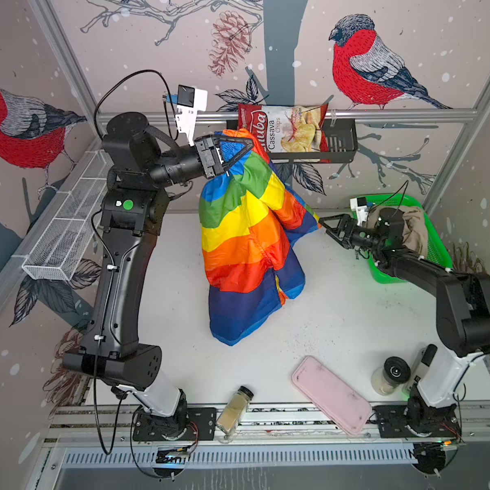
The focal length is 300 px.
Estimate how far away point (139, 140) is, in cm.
41.6
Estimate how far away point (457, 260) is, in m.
1.090
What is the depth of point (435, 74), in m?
0.899
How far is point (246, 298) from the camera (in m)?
0.716
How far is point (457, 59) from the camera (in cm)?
86.4
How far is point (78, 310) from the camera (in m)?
0.868
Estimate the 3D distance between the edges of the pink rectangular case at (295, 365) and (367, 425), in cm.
21.6
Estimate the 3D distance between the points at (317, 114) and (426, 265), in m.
0.533
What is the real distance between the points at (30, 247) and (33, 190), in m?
0.161
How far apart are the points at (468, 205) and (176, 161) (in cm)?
99.3
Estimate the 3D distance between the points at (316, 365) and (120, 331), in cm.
56.8
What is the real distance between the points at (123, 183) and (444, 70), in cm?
94.6
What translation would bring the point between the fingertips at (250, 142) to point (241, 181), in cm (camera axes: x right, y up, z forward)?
-1.8, -6.7, 1.1
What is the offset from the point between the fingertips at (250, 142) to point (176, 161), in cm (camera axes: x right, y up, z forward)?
-11.7, -4.8, -5.5
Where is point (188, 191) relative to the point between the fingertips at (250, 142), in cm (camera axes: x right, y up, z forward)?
-11.0, -9.0, -1.0
